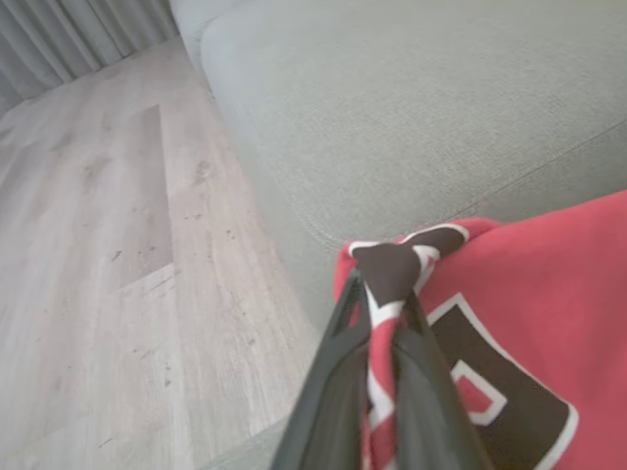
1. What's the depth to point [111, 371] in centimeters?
79.6 cm.
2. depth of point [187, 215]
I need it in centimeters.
111.1 cm.
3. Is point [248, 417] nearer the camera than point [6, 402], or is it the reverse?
Point [248, 417].
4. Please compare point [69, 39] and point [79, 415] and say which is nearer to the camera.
Point [79, 415].
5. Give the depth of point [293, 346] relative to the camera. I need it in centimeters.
68.3 cm.
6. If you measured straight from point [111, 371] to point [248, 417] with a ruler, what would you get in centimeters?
33.0 cm.
